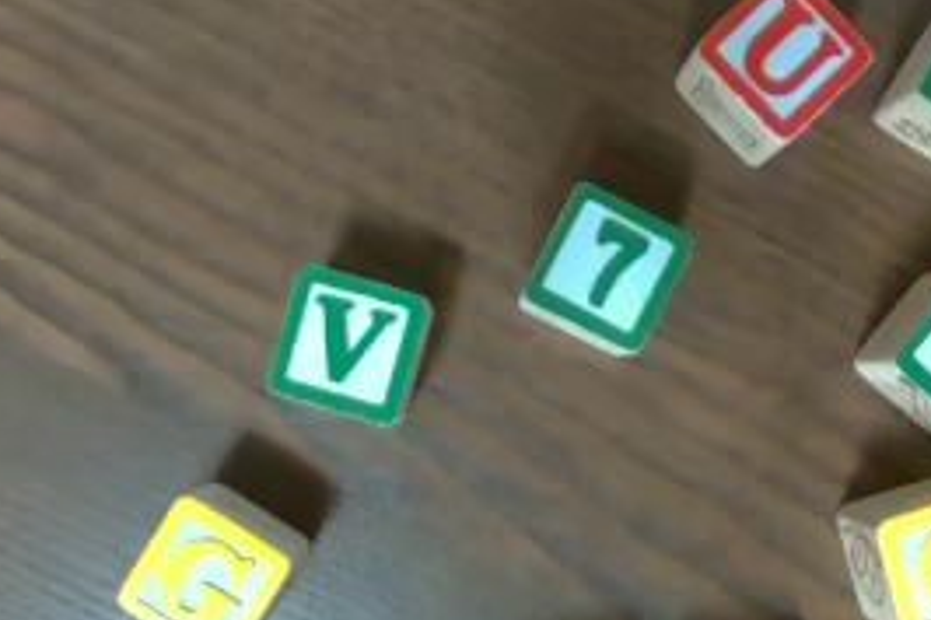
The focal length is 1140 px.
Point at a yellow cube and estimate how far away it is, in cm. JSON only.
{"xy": [218, 558], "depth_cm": 25.7}
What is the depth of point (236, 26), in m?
0.281
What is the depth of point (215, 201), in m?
0.283
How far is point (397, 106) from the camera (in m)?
0.283
